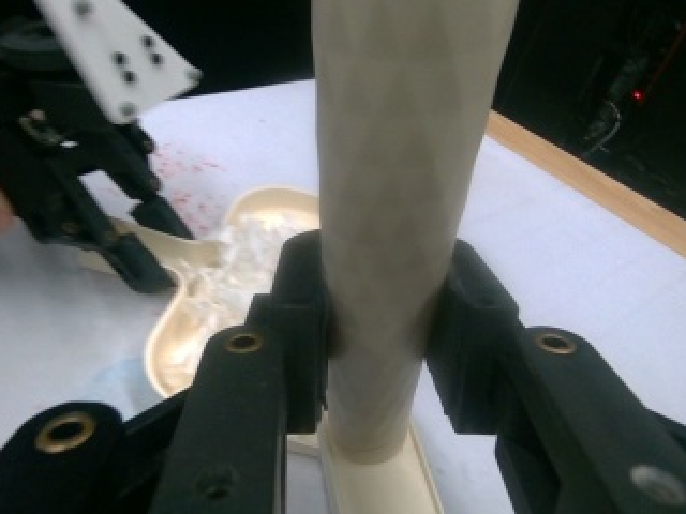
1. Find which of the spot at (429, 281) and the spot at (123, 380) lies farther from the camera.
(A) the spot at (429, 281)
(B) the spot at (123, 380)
B
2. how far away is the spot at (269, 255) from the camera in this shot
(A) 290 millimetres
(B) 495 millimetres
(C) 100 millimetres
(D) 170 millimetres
A
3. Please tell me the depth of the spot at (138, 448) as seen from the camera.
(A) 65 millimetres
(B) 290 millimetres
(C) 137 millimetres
A
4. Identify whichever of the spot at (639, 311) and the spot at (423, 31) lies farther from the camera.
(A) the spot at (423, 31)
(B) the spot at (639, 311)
B
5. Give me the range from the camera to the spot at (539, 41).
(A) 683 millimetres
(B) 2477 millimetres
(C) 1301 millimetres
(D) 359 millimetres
C
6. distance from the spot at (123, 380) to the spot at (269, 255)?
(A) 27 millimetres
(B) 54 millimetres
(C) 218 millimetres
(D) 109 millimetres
D
